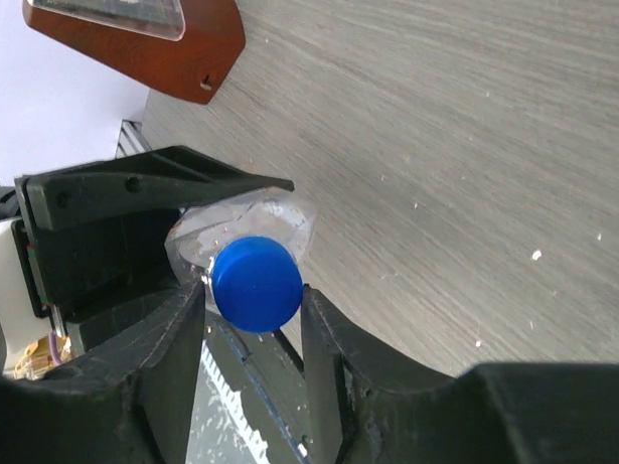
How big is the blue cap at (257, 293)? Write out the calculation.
Actual span ≈ 3.2 cm
Endpoints: (257, 237), (257, 332)
Apparent span = 332 − 237 = 95 px
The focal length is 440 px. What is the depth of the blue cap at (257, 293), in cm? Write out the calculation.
Distance from the camera = focal length × actual span / apparent span = 440 × 3.2 / 95 = 14.8 cm
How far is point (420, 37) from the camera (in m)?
0.29
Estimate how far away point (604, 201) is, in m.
0.21
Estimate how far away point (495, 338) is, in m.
0.25
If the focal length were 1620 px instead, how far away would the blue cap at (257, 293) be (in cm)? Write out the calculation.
Distance from the camera = focal length × actual span / apparent span = 1620 × 3.2 / 95 = 54.6 cm
